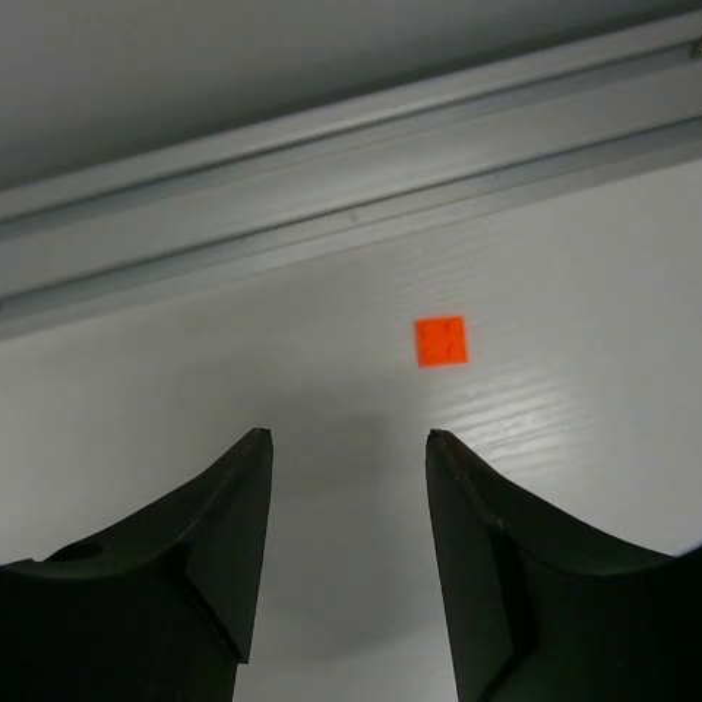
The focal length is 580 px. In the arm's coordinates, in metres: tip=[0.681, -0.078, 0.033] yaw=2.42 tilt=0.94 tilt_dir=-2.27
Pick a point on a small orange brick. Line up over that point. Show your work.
Small orange brick: pixel (440, 335)
Spot straight below the gripper: (353, 434)
Gap right in the image ≈ 0.030 m
Gap up in the image ≈ 0.033 m
Image right, in the arm's axes = (cos(yaw), sin(yaw)) = (cos(2.42), sin(2.42)) = (-0.751, 0.661)
Image up, in the arm's axes = (-sin(yaw), cos(yaw)) = (-0.661, -0.751)
Move = gap right · image right + gap up · image up = 0.030 · (-0.751, 0.661) + 0.033 · (-0.661, -0.751) = (-0.044, -0.005) m
Target = tip + move = (0.681, -0.078) + (-0.044, -0.005) = (0.637, -0.083) m
Distance to move = √((-0.044)² + (-0.005)²) = 0.044 m
Lined up to begin with (within 0.02 m)? 0.044 ≥ 0.02, so no
